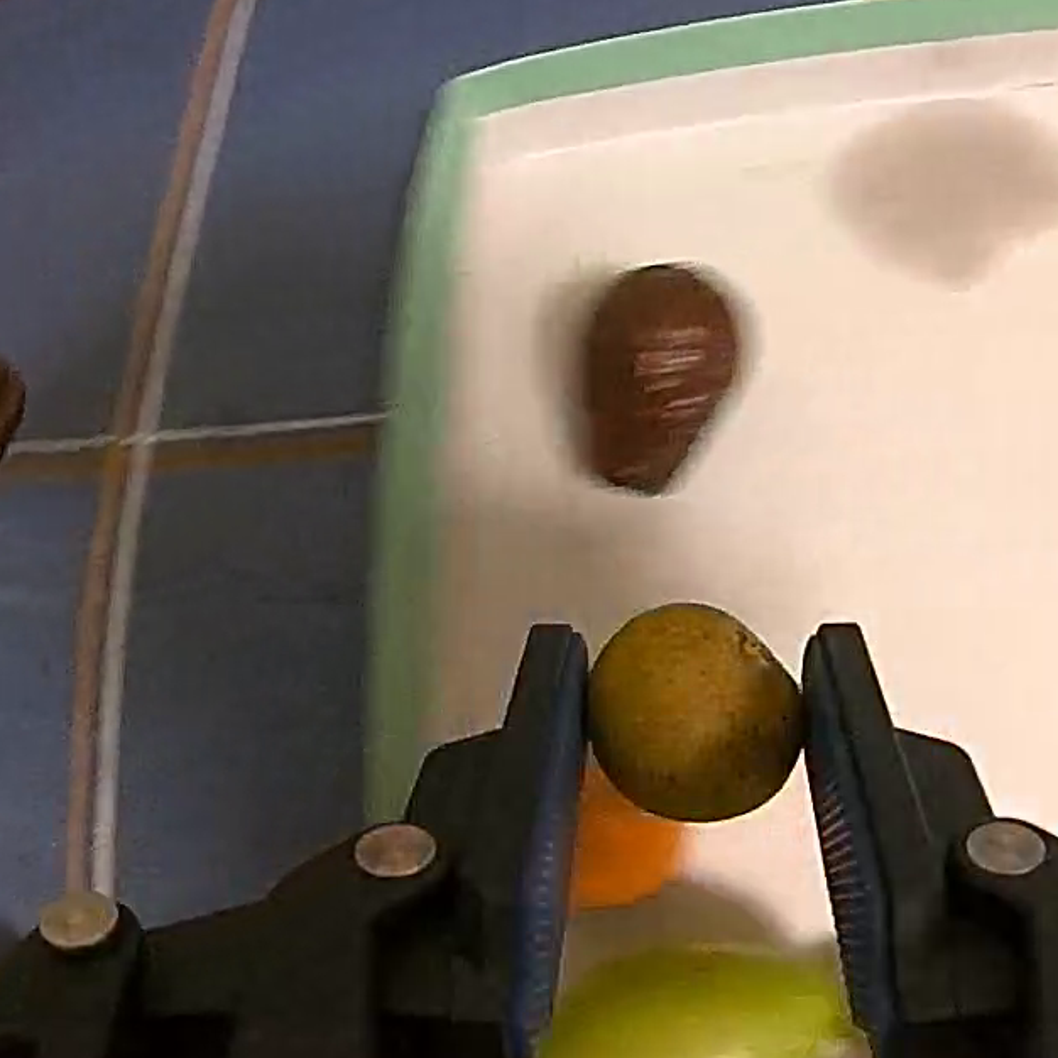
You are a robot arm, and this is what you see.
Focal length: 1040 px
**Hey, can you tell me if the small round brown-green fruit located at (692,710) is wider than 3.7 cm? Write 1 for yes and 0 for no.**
0

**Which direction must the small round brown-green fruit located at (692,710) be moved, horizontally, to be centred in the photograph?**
Left.

